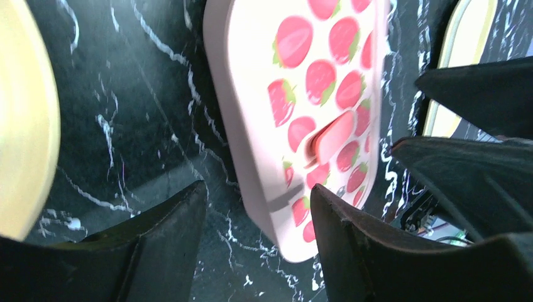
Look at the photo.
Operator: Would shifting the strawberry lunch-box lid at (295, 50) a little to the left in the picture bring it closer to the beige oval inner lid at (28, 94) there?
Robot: yes
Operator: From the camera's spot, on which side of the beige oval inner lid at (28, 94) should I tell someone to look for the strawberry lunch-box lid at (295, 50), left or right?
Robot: right
